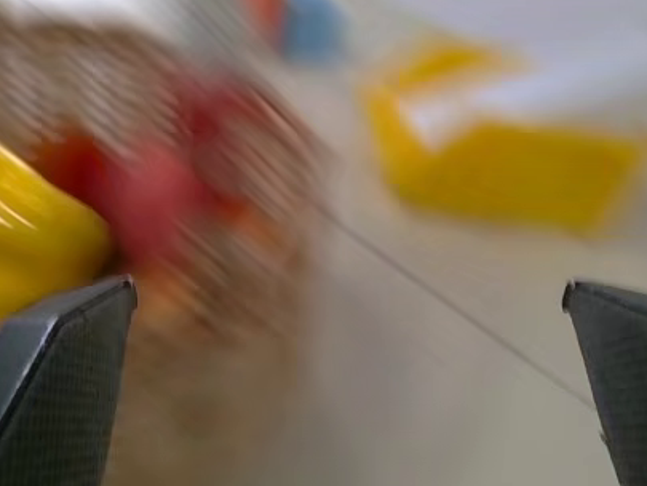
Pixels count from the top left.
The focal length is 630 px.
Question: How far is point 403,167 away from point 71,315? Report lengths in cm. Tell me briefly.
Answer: About 33.4 cm apart.

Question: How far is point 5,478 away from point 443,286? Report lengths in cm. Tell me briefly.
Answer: About 31.5 cm apart.

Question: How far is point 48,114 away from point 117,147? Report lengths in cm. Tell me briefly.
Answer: About 3.4 cm apart.

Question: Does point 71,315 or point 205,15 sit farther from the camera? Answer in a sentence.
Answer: That's point 205,15.

